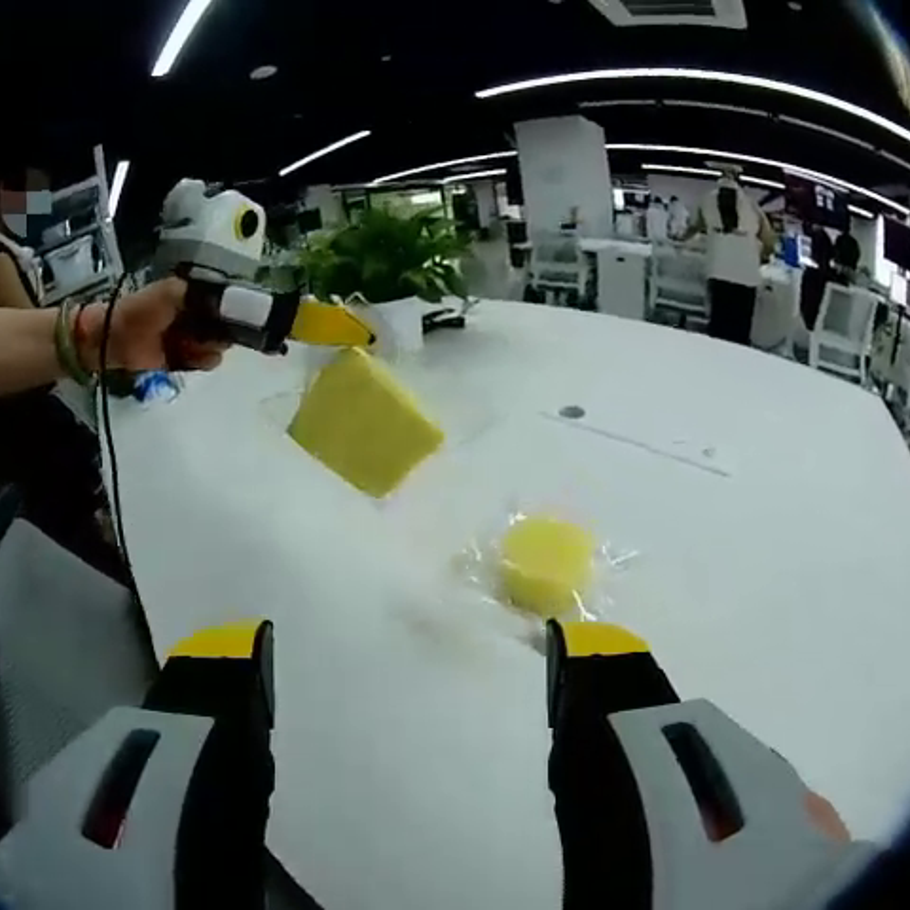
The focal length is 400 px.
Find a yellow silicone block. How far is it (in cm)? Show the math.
Pixel: (363, 421)
Opposite edges: (315, 377), (410, 472)
Apparent size = √((410 - 315)² + (472 - 377)²) = 134 px
True size ≈ 8.8 cm
Distance from the camera = focal length · true size / apparent size = 400 · 8.8 / 134 = 26.3 cm
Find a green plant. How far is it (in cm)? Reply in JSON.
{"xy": [391, 247], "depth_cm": 72.6}
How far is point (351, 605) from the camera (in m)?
0.338
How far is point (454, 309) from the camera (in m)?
1.084
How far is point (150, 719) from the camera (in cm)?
5.3
